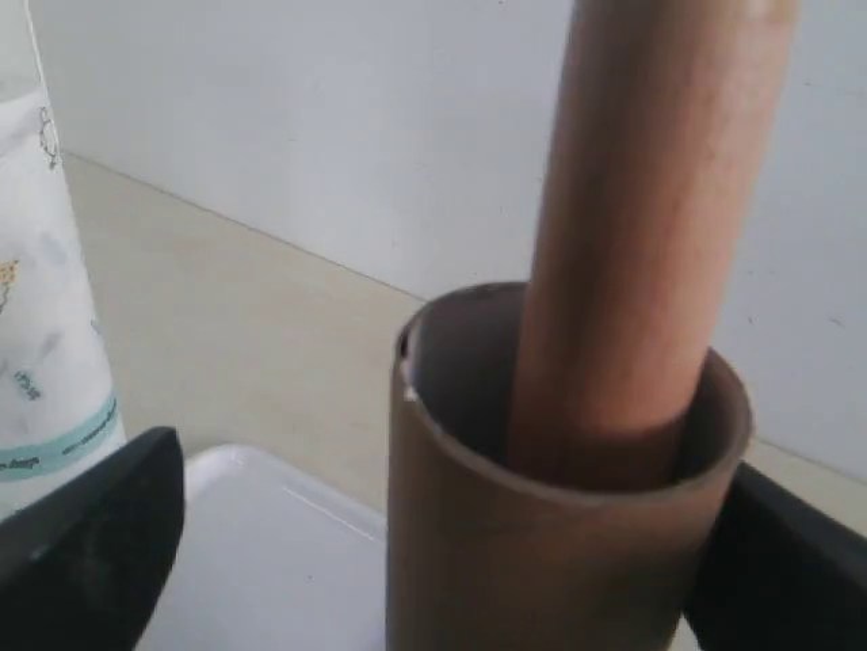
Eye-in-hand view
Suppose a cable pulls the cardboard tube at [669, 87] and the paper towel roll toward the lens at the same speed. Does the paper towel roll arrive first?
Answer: no
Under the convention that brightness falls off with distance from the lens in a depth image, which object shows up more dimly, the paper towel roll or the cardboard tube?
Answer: the paper towel roll
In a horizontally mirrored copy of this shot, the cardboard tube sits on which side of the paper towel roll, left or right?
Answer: left
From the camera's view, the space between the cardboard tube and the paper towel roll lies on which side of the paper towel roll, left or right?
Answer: right
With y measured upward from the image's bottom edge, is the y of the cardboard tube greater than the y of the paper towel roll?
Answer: yes
